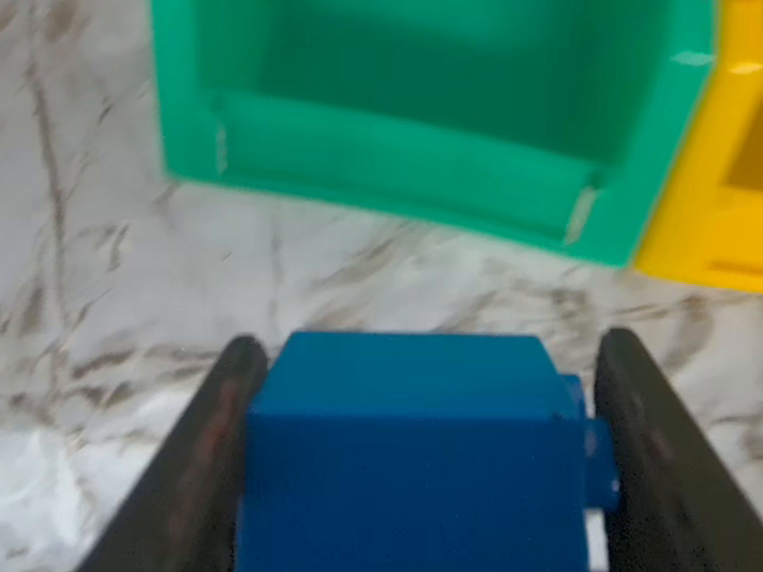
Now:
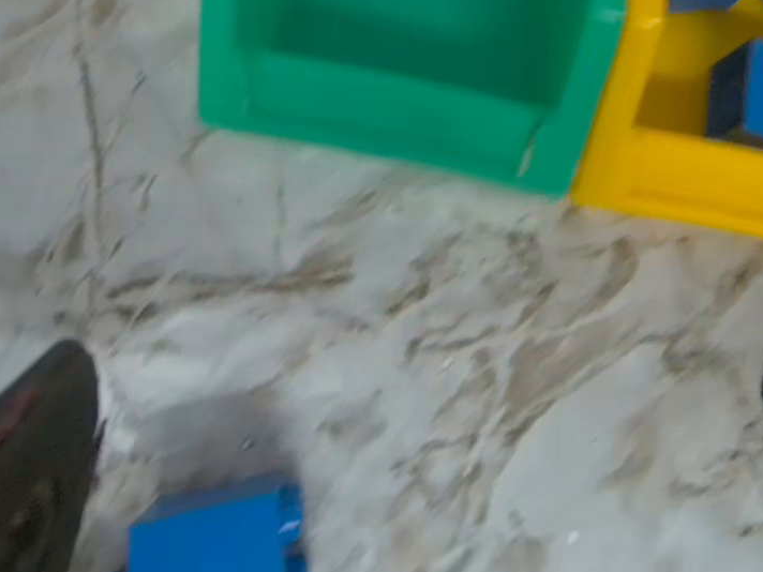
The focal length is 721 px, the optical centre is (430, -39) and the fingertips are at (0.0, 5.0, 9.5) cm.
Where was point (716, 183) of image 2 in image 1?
out of view
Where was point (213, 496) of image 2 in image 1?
out of view
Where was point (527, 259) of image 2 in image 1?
[576, 323]
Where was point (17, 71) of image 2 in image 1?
out of view
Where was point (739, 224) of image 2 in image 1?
out of view
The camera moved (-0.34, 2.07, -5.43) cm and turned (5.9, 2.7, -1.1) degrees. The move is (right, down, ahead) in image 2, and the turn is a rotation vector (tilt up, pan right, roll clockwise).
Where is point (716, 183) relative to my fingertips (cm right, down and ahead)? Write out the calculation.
Same point in image 1: out of view, so can't triangulate
Depth by eye ≈ 22.4 cm
Right of the camera ≈ 8.9 cm
Down from the camera ≈ 6.4 cm
From the fingertips = (right, down, depth) - fingertips = (8.9, 6.4, 22.4) - (0.0, 5.0, 9.5) = (8.9, 1.4, 12.9) cm
Between the fingers? no
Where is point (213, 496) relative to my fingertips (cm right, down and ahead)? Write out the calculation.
Same point in image 1: out of view, so can't triangulate
Depth by eye ≈ 20.2 cm
Right of the camera ≈ -6.1 cm
Down from the camera ≈ 14.0 cm
From the fingertips = (right, down, depth) - fingertips = (-6.1, 14.0, 20.2) - (0.0, 5.0, 9.5) = (-6.1, 9.0, 10.7) cm
Between the fingers? no
